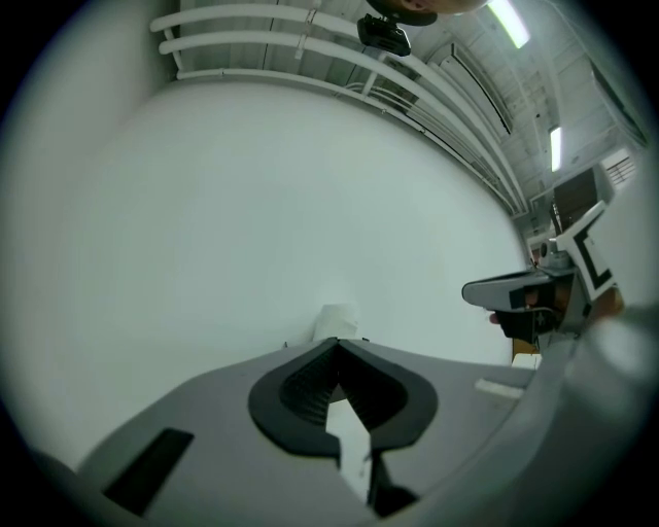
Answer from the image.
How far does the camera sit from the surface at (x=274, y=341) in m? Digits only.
0.328
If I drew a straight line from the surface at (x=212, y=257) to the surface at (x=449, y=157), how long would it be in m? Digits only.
2.134
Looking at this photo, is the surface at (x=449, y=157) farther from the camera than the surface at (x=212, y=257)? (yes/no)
Yes.
